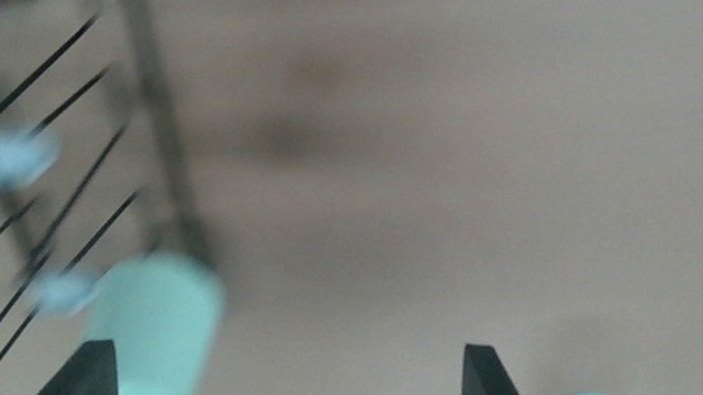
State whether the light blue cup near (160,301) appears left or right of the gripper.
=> left
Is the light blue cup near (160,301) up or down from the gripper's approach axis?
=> down
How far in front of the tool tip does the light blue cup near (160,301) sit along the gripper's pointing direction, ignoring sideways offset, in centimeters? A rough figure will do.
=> 18
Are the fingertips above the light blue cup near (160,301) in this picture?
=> no
